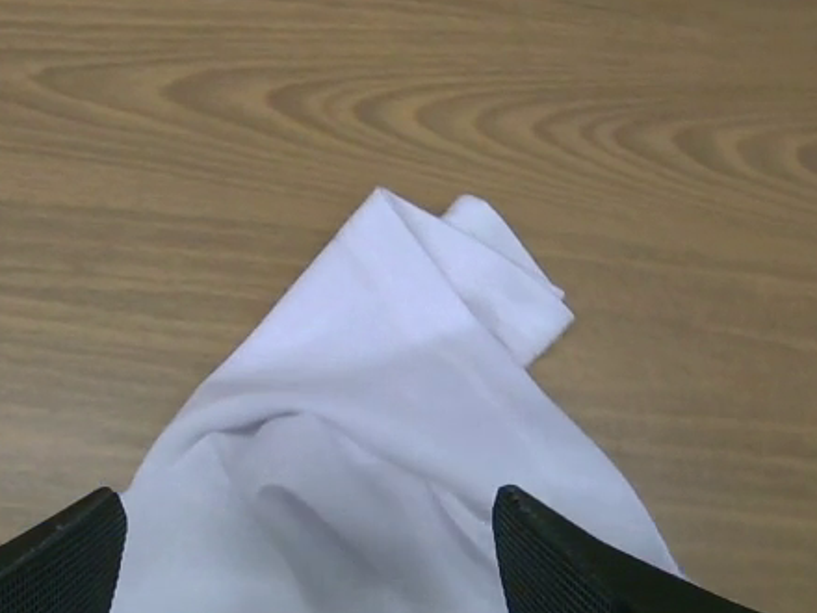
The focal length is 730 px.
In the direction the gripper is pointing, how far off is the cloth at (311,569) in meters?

0.026m.

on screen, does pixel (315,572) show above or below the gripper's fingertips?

Below.

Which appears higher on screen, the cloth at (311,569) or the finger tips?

The finger tips.

